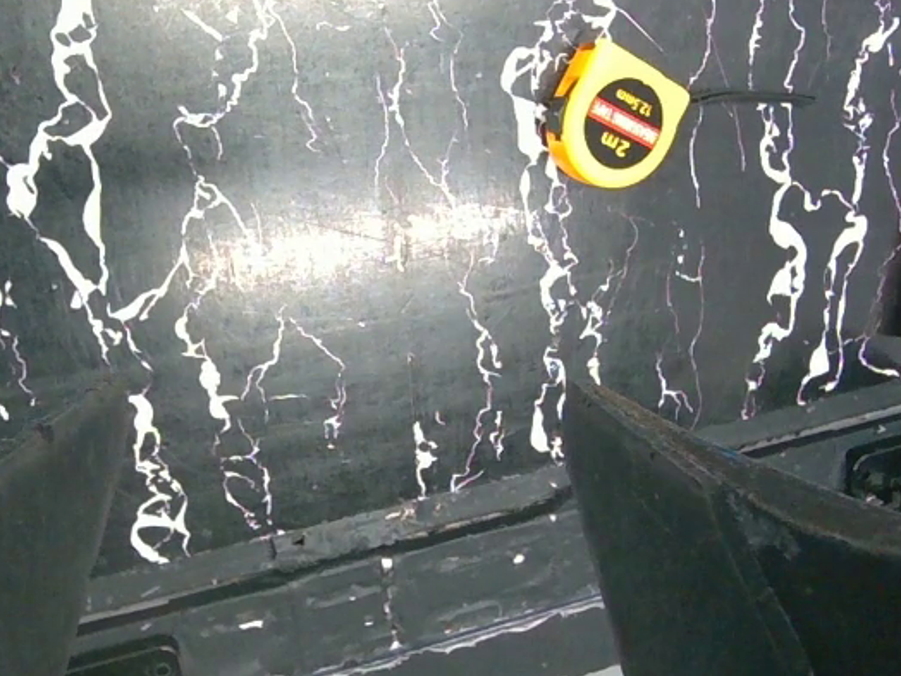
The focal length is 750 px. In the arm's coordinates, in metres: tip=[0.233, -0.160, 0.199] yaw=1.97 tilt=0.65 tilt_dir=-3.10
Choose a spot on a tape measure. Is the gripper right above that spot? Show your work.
Tape measure: pixel (614, 107)
Going straight down, the gripper lands at: (234, 237)
Error right in the picture: about 0.164 m
Error up in the picture: about 0.055 m
Picture right, in the arm's axes = (cos(yaw), sin(yaw)) = (cos(1.97), sin(1.97)) = (-0.389, 0.921)
Picture up, in the arm's axes = (-sin(yaw), cos(yaw)) = (-0.921, -0.389)
Move = error right * picture right + error up * picture up = 0.164 * (-0.389, 0.921) + 0.055 * (-0.921, -0.389) = (-0.114, 0.130) m
New position = tip + move = (0.233, -0.160) + (-0.114, 0.130) = (0.119, -0.030) m
Distance to move = sqrt((-0.114)^2 + 0.130^2) = 0.173 m
Lined up (within 0.02 m)? 0.173 >= 0.02, so no
